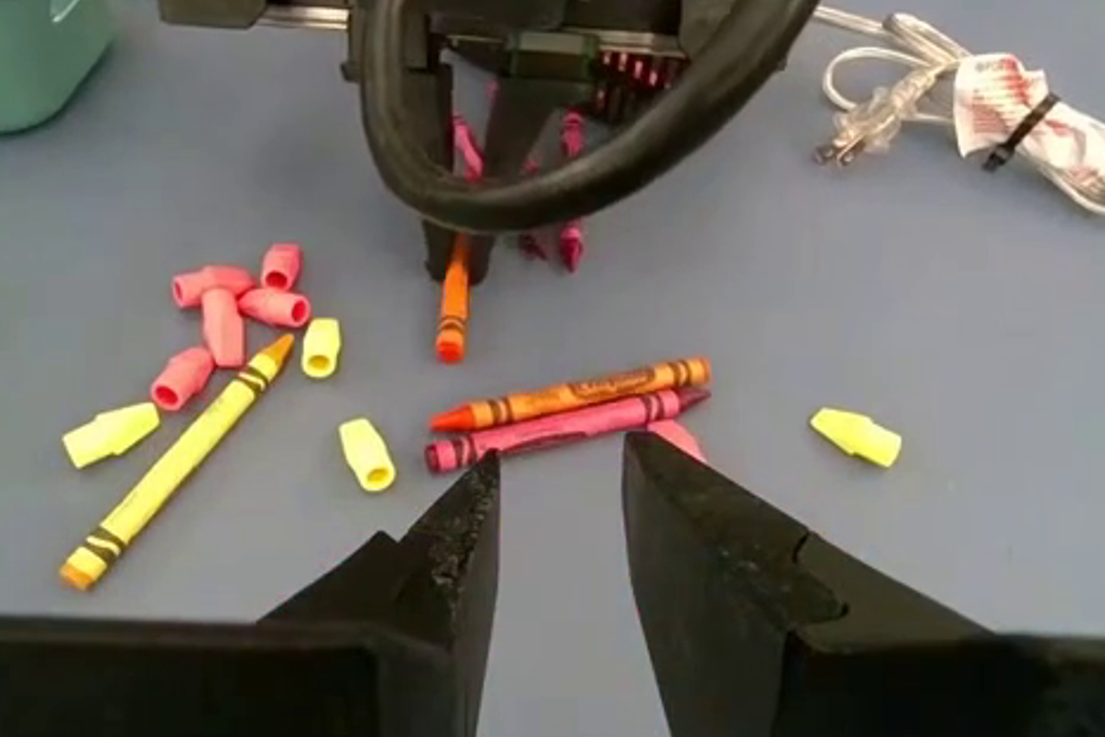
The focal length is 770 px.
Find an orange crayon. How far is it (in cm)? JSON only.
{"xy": [679, 373], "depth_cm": 24.1}
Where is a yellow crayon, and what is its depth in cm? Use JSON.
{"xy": [93, 555], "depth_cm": 19.1}
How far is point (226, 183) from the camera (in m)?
0.291
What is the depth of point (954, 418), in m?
0.250
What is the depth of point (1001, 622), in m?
0.208
